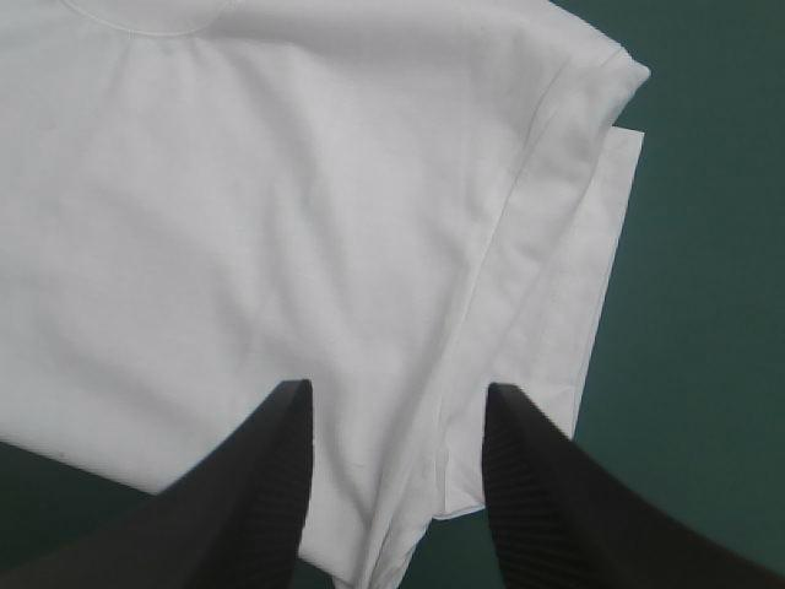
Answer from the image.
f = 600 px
forward gap from the fingertips along the gripper's pointing direction to the T-shirt at (363, 199) (inches): 8.1
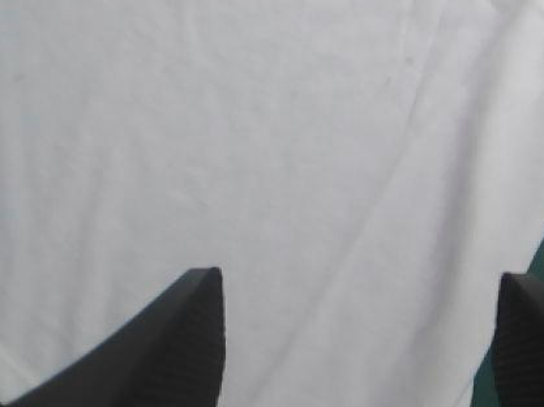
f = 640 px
forward gap from the fingertips along the gripper's pointing direction to the T-shirt at (325, 82) (inches): 8.4
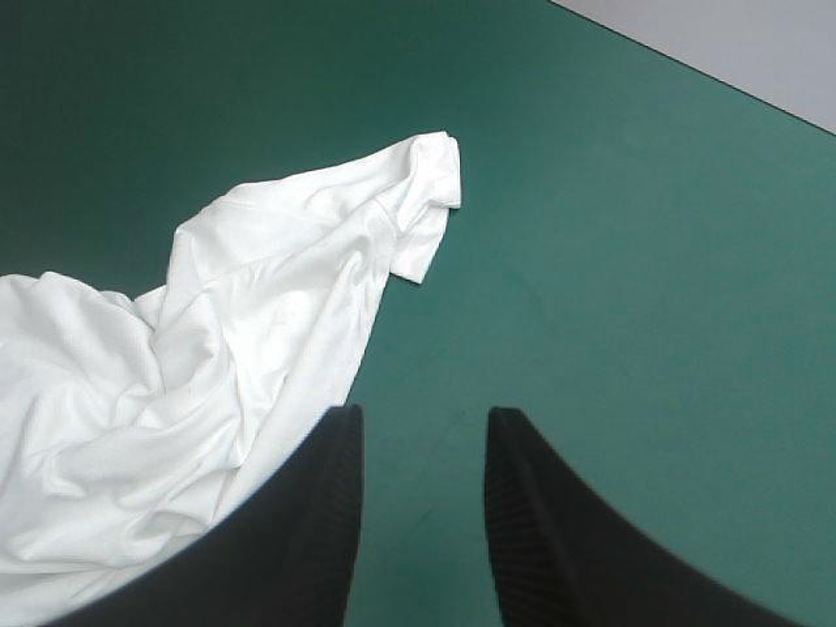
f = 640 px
forward gap from the fingertips along the gripper's pointing direction to the cloth at (152, 408) (inches): 8.8
